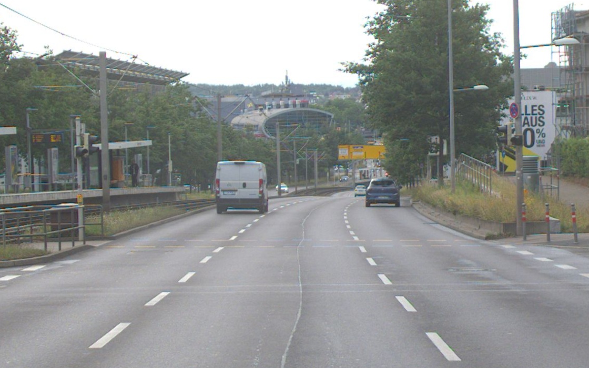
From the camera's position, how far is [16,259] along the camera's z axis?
3370 cm

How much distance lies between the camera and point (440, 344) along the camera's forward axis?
17.0 m

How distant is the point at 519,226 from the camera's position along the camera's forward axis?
154 ft

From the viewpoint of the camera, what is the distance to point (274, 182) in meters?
75.4

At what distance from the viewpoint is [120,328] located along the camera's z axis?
18.7 metres

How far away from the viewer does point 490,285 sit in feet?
87.1

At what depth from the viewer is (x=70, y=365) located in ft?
49.0

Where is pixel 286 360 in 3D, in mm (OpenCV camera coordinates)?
(-67, 1477, 15194)

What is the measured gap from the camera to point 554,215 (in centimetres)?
4719

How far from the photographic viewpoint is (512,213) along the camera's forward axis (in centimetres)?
4805
